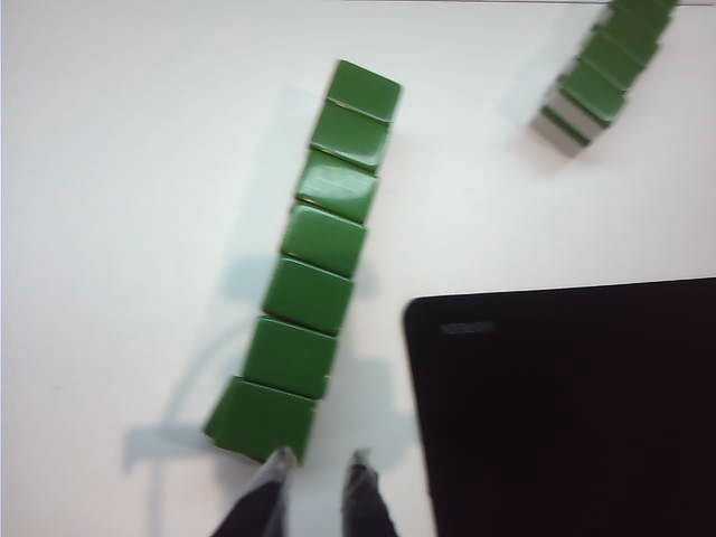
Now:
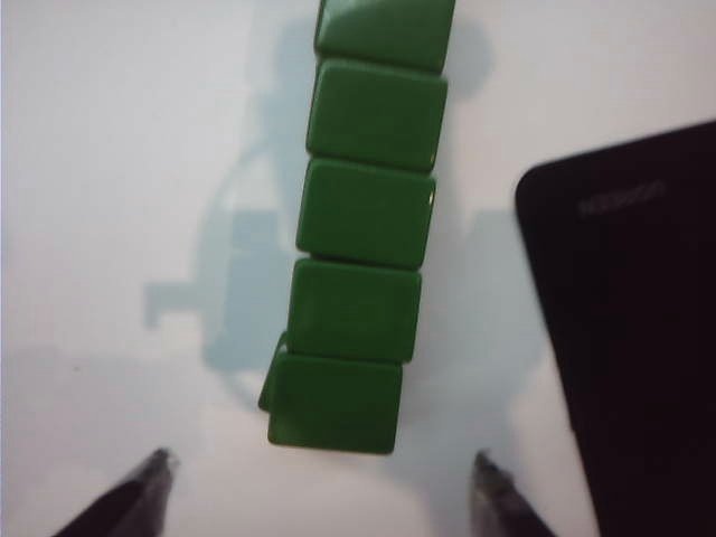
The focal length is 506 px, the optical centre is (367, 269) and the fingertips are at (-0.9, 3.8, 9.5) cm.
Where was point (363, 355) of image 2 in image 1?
[290, 387]
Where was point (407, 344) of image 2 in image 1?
[321, 385]
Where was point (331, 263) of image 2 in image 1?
[281, 322]
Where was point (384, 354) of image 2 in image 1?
[304, 389]
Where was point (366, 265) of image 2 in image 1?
[302, 327]
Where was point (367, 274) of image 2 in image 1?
[302, 333]
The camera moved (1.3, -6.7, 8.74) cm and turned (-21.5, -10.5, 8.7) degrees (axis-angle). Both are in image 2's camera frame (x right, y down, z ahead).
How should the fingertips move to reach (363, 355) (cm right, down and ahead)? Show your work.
Match in image 1: (290, 387)
Lens distortion: small
Without the rotation = (290, 387) rotated by (21.5, 10.5, -8.7) degrees = (388, 198)
Parallax in y = 198 - 355 = -157 px
Pixels from centre = 198 - 269 = -71 px
Depth = (focal length * move down - pixels from centre * move ahead) / parallax = (506 * (-6.7) - (-71) * 8.74) / (-157) = (-3390.2 - (-620.54)) / (-157) = -2769.66 / (-157) = 17.6 cm
Right of the camera = (x - centre x) * depth / focal length = (363 - 367) * 17.6 / 506 = -0.1 cm
Down from the camera = (y - centre y) * depth / focal length = (355 - 269) * 17.6 / 506 = 3.0 cm
From the fingertips = (right, down, depth) - fingertips = (-0.1, 3.0, 17.6) - (-0.9, 3.8, 9.5) = (0.8, -0.8, 8.1) cm
Between the fingers? no
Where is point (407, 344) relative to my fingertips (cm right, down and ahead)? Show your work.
Match in image 1: (321, 385)
Lens distortion: small
Without the rotation = (321, 385) rotated by (21.5, 10.5, -8.7) degrees = (418, 191)
Parallax in y = 191 - 344 = -153 px
Pixels from centre = 191 - 269 = -78 px
Depth = (focal length * move down - pixels from centre * move ahead) / parallax = (506 * (-6.7) - (-78) * 8.74) / (-153) = (-3390.2 - (-681.72)) / (-153) = -2708.48 / (-153) = 17.7 cm
Right of the camera = (x - centre x) * depth / focal length = (407 - 367) * 17.7 / 506 = 1.4 cm
Down from the camera = (y - centre y) * depth / focal length = (344 - 269) * 17.7 / 506 = 2.6 cm
From the fingertips = (right, down, depth) - fingertips = (1.4, 2.6, 17.7) - (-0.9, 3.8, 9.5) = (2.3, -1.2, 8.2) cm
Between the fingers? no
